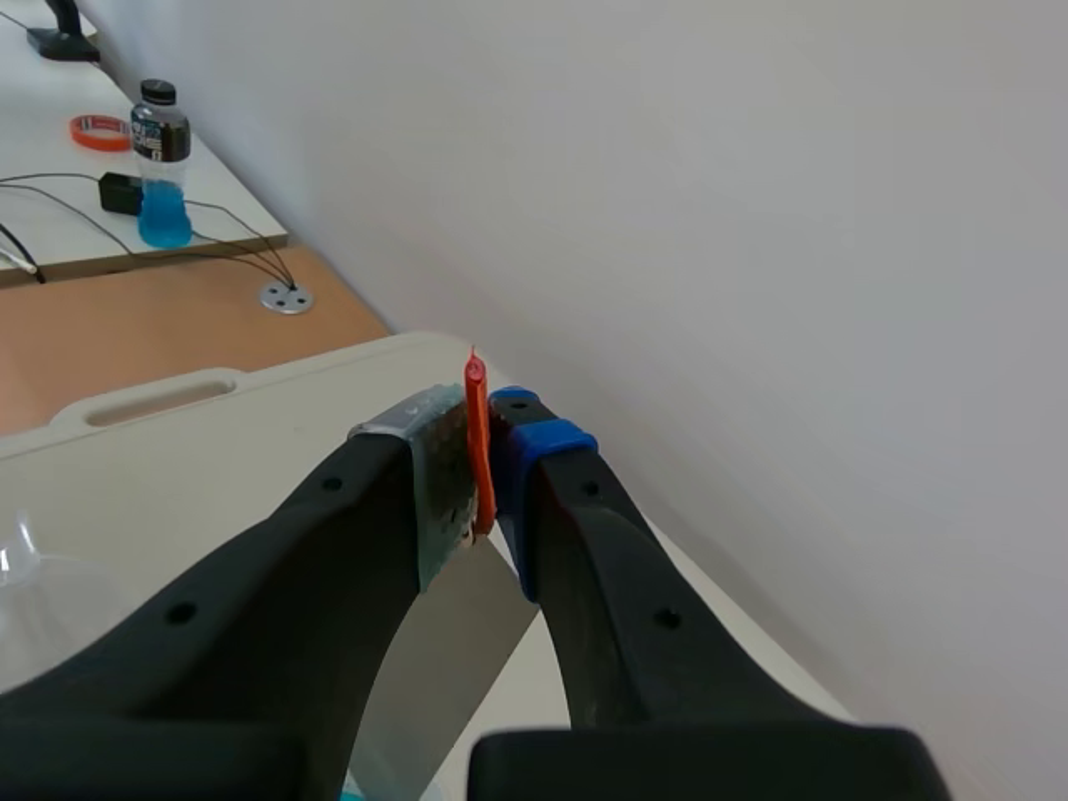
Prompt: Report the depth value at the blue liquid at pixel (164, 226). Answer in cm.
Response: About 91.7cm from the camera.

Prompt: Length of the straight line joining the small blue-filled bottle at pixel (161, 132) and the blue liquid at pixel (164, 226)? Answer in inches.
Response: approx 5.8in

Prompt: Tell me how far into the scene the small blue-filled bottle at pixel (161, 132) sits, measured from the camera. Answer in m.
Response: I'd say 0.815m.

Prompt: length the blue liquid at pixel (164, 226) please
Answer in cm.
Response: Around 9.0cm long.

